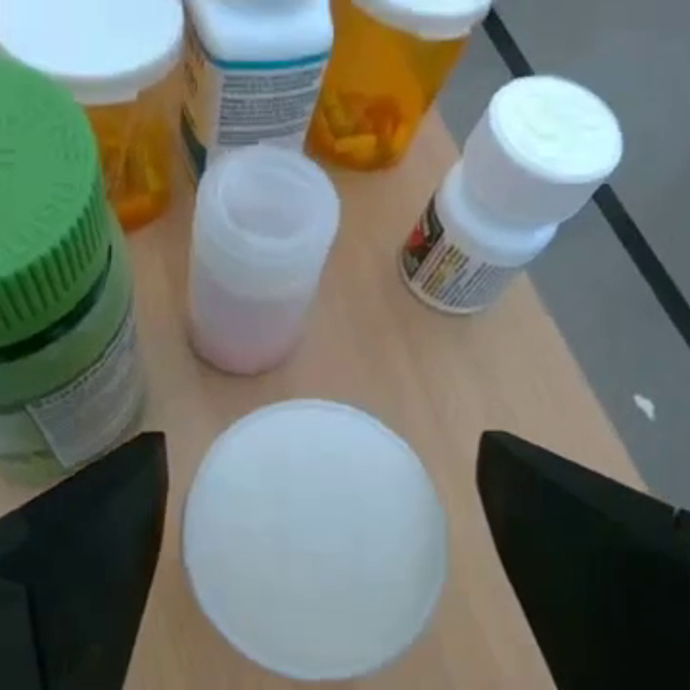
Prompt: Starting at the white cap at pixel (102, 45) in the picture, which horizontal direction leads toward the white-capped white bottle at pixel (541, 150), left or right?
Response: right

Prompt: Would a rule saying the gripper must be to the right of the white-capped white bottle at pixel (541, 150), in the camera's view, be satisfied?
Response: no

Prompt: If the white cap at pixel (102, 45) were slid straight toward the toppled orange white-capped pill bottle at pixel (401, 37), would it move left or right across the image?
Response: right

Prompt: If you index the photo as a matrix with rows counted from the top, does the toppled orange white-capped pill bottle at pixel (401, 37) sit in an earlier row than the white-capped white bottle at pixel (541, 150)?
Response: yes

